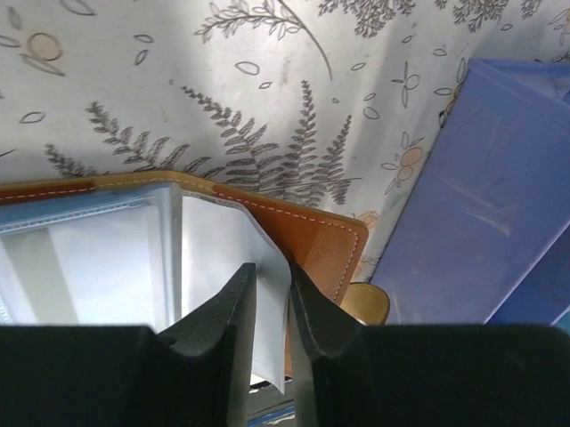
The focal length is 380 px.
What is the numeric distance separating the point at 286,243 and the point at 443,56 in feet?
0.33

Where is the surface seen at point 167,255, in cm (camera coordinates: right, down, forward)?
(-4.6, 1.7, 14.9)

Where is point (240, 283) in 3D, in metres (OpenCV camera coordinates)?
(-0.014, 0.021, 0.116)

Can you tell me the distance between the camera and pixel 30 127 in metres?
0.11

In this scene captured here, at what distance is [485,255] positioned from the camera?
16.6 centimetres

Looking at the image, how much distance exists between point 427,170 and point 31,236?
17.4 centimetres

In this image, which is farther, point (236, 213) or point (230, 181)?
point (230, 181)

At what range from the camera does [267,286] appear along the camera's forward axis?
5.53 inches

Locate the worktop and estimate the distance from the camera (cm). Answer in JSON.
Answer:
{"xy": [166, 80], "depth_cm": 12.0}

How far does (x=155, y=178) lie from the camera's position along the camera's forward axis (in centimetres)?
13.6

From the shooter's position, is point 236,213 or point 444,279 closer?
point 236,213

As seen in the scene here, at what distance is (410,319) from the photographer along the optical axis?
0.724 ft

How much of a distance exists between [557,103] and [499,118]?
0.02 metres

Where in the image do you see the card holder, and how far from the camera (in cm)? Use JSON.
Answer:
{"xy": [317, 235], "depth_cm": 13.7}

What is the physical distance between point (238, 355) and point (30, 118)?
0.09 meters

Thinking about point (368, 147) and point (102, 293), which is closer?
point (102, 293)

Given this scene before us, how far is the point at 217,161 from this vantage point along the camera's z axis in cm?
14.7

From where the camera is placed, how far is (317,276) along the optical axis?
0.477 feet

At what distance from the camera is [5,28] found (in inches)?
3.75
